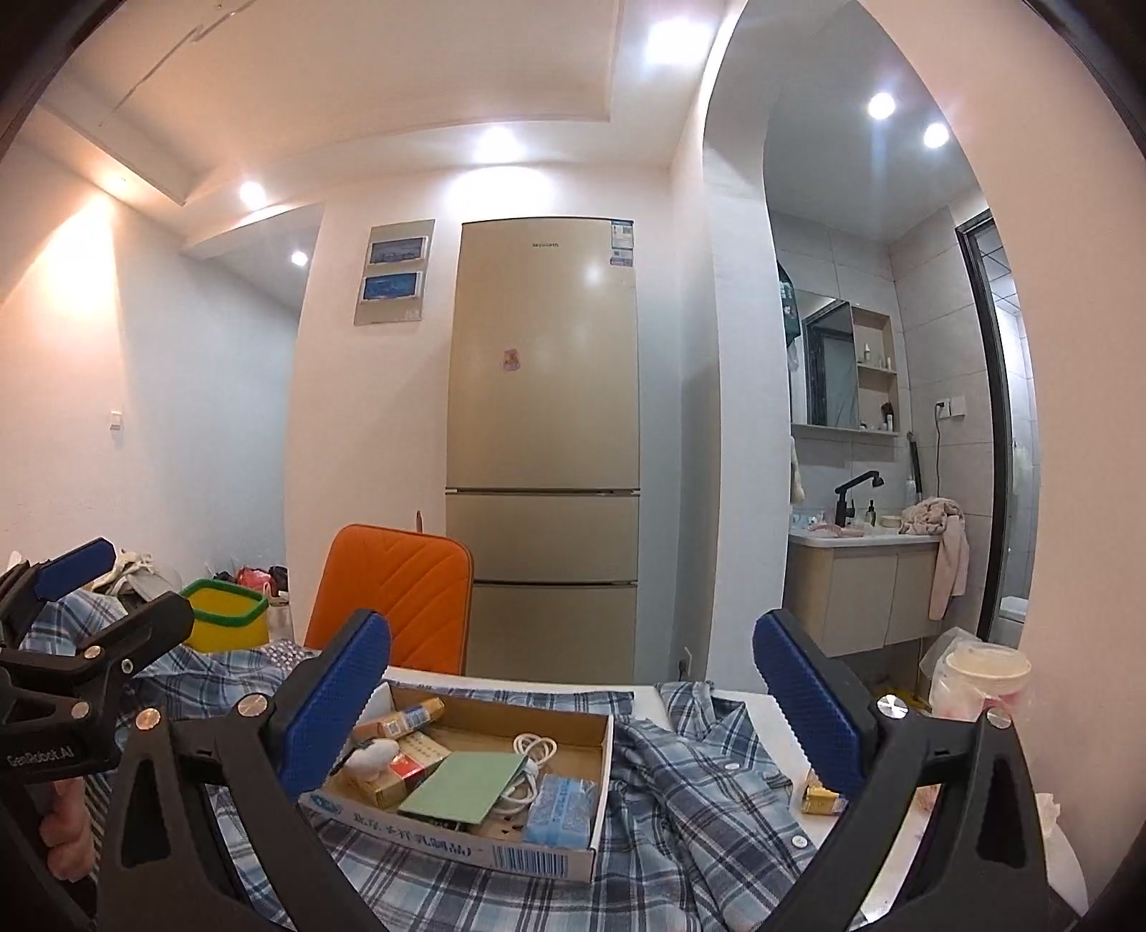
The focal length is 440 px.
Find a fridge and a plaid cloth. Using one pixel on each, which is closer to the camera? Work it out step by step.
Fridge: at (543, 438), depth: about 115.8 cm
Plaid cloth: at (698, 849), depth: about 21.1 cm
Compare the depths: 21.1 < 115.8
Closer: plaid cloth
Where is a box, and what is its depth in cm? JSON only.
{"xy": [471, 723], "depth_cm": 39.4}
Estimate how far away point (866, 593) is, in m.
1.231
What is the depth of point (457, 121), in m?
1.339
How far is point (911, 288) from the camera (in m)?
1.553
